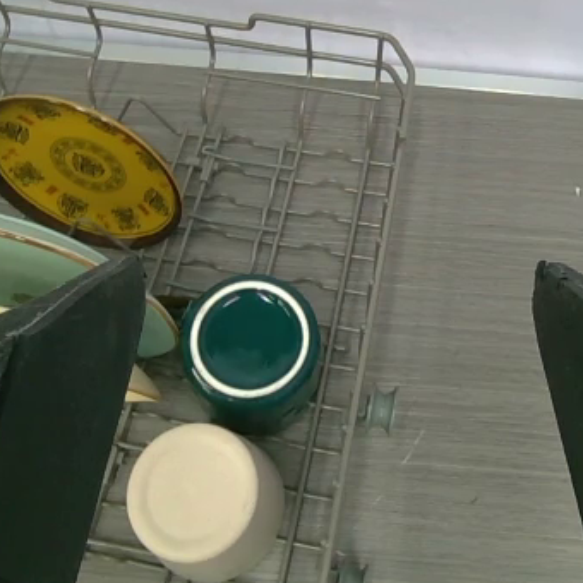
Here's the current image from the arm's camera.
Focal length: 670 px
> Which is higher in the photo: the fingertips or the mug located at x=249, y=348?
The fingertips are higher in the photo.
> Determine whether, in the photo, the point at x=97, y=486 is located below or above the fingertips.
In the photo, the point at x=97, y=486 is below the fingertips.
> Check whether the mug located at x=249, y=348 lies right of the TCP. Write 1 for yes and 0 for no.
0
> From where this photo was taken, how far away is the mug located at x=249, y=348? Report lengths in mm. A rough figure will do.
Its depth is about 391 mm.
